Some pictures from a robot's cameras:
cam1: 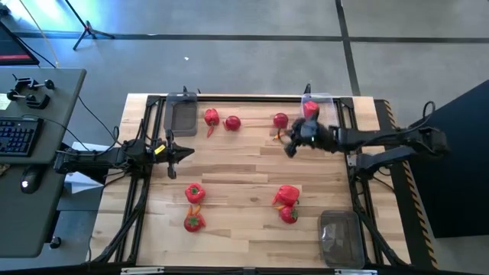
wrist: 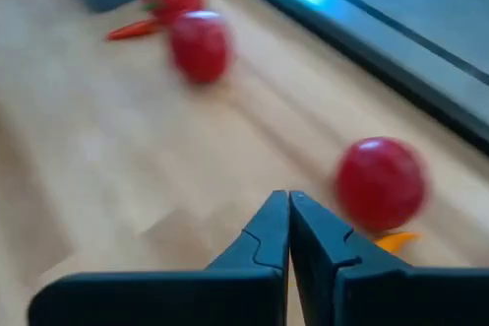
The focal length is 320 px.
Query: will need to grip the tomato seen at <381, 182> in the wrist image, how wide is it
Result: 63 millimetres
